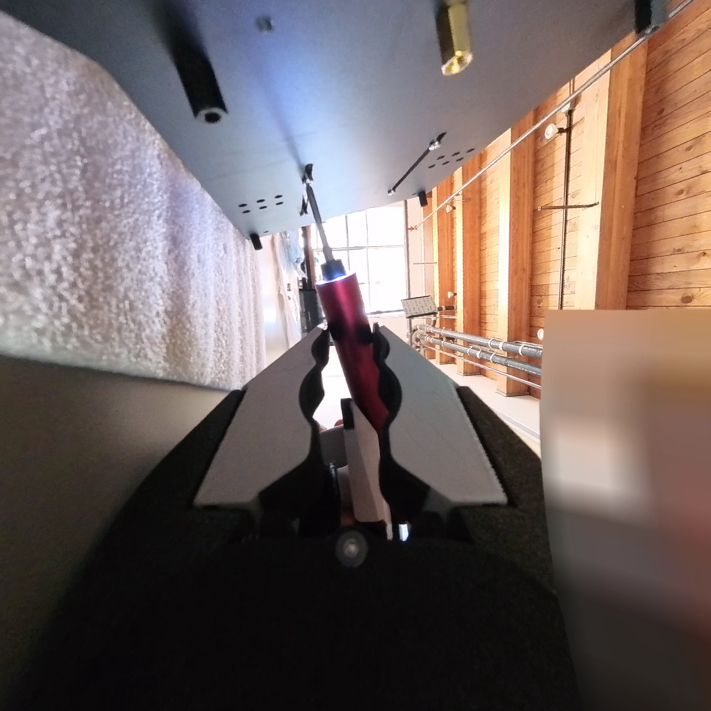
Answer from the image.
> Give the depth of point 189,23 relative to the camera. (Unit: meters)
roughly 0.049 m
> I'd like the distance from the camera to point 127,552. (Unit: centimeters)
roughly 5.4 cm
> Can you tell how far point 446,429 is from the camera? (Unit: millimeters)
roughly 79 mm
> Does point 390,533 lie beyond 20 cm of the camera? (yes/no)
no
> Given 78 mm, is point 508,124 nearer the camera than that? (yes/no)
no
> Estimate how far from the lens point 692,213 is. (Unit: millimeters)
roughly 2130 mm
